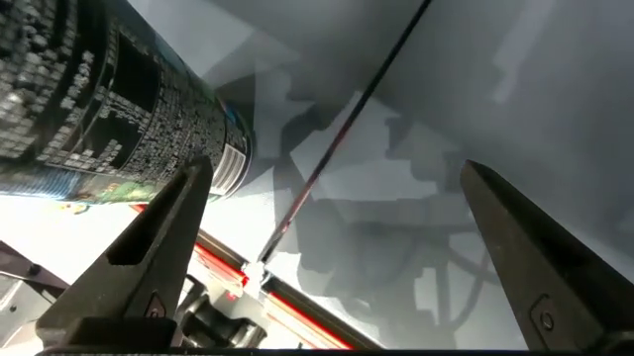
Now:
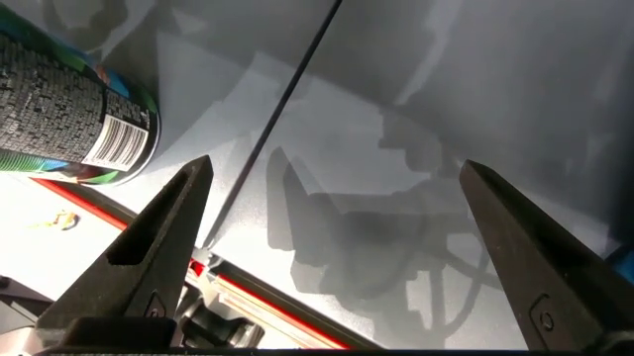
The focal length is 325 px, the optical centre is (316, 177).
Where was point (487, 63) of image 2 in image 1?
[561, 104]
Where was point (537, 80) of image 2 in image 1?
[612, 126]
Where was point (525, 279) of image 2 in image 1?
on the gripper
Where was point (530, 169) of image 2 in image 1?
[599, 216]
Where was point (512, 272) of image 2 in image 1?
on the gripper
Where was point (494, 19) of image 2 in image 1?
[571, 59]
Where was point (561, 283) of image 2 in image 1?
on the gripper
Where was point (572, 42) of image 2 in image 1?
out of view
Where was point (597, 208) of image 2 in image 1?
out of view
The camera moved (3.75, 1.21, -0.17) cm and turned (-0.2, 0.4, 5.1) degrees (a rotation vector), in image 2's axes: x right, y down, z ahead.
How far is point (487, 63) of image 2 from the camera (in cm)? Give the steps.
Same point in image 1: (561, 104)
Lens distortion: small
With the camera's turn undone = (561, 104) rotated by (0.2, -0.4, -5.1) degrees = (550, 82)
Disparity in x = 550 - 487 = 63 px
Pixels from centre = 550 - 316 = 234 px
Depth = (focal length * move right - pixels from centre * move ahead) / disparity = (325 * 3.75 - 234 * (-0.17)) / 63 = (1218.75 - (-39.78)) / 63 = 1258.53 / 63 = 20.0 cm
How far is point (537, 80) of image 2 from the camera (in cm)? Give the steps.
Same point in image 1: (612, 126)
Lens distortion: small
With the camera's turn undone = (612, 126) rotated by (0.2, -0.4, -5.1) degrees = (602, 99)
Disparity in x = 602 - 537 = 65 px
Pixels from centre = 602 - 316 = 286 px
Depth = (focal length * move right - pixels from centre * move ahead) / disparity = (325 * 3.75 - 286 * (-0.17)) / 65 = (1218.75 - (-48.62)) / 65 = 1267.37 / 65 = 19.5 cm
